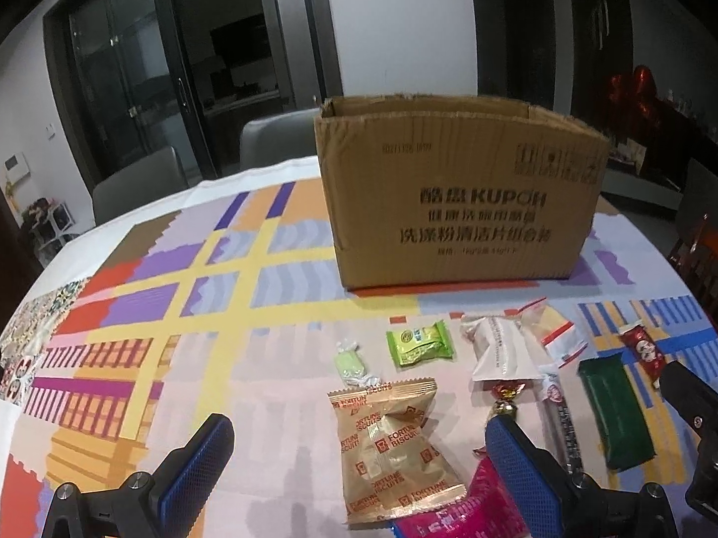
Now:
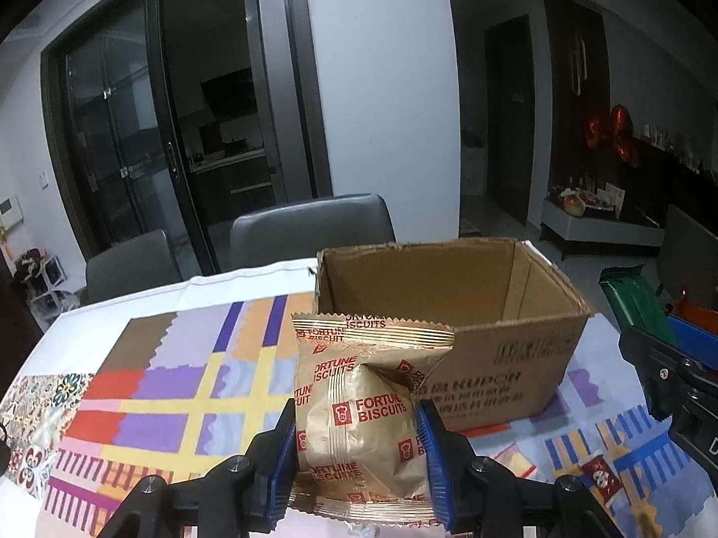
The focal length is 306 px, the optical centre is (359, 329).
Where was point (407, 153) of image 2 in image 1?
[423, 83]
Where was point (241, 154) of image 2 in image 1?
[253, 96]
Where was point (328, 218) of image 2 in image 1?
hidden
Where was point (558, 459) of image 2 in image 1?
[595, 324]
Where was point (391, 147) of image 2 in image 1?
[406, 77]
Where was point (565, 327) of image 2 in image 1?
[586, 147]
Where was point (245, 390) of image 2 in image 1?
[243, 253]
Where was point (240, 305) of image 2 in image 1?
[246, 194]
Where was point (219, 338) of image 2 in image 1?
[222, 219]
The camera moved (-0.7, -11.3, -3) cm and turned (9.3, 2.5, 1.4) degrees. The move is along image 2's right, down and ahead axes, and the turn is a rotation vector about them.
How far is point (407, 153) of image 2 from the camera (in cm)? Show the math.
Match in image 1: (423, 83)
Lens distortion: too large to triangulate
Depth ≈ 116.7 cm
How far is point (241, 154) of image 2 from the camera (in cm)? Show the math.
Match in image 1: (253, 96)
Lens distortion: too large to triangulate
Depth ≈ 273.1 cm
